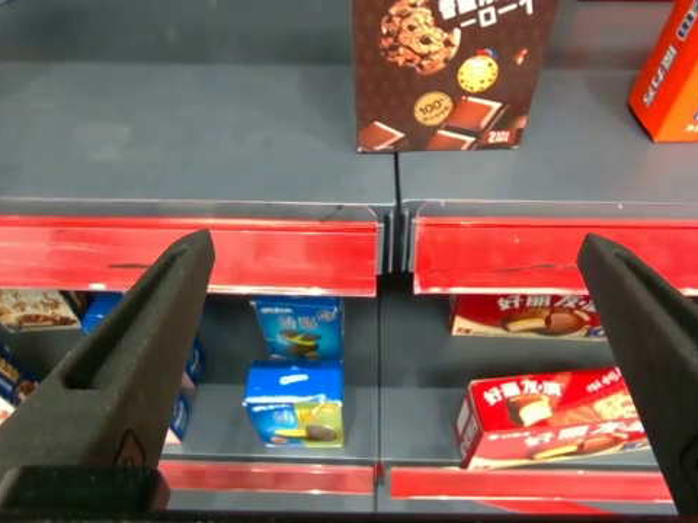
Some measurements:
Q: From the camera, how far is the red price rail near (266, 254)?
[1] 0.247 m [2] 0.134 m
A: 1
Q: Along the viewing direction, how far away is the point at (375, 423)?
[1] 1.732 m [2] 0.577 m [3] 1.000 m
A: 2
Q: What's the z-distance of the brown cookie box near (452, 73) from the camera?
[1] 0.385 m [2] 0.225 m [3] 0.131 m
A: 2
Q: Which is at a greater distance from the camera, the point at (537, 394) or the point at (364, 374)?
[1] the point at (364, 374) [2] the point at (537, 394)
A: 1
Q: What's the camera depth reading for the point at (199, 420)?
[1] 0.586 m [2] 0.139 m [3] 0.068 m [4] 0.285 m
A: 1
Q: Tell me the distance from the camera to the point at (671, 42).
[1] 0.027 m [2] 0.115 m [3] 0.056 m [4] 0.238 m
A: 4
